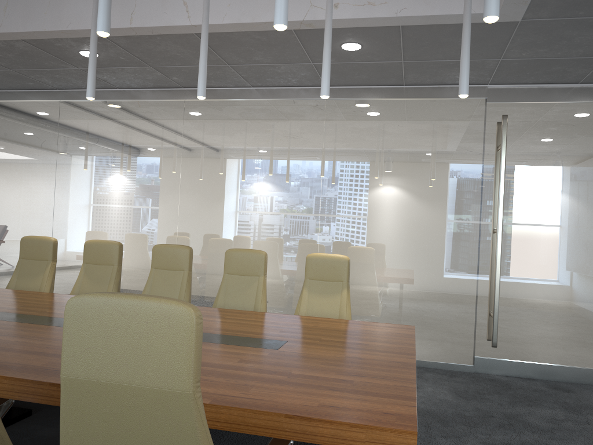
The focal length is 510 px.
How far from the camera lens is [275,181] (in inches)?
270

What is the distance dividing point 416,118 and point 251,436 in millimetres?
4288

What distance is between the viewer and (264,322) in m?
3.97

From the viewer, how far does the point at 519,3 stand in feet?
13.2

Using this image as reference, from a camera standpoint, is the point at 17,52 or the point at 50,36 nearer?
the point at 50,36

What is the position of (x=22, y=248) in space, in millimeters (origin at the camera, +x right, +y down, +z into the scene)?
(-3000, 283, 5631)

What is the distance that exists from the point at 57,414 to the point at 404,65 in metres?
4.83

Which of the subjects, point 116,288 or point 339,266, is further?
point 116,288

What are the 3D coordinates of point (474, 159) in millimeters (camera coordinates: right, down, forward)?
(2184, -771, 6299)

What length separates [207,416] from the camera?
6.90ft

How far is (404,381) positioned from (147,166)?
5.64 metres

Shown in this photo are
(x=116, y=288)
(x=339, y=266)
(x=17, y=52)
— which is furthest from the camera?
(x=17, y=52)

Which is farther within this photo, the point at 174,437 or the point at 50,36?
the point at 50,36

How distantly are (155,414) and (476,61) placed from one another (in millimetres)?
5103

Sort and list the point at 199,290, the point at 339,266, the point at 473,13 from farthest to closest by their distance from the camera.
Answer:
the point at 199,290
the point at 339,266
the point at 473,13

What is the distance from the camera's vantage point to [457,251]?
6.32 metres

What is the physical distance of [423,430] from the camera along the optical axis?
4304 mm

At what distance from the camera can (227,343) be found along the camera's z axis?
3.20 meters

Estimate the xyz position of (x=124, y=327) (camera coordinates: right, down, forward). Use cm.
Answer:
(-51, 31, 151)

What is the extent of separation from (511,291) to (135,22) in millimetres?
5139

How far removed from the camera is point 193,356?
1.46 m

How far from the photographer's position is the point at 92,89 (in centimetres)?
430

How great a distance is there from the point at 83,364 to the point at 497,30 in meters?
4.49
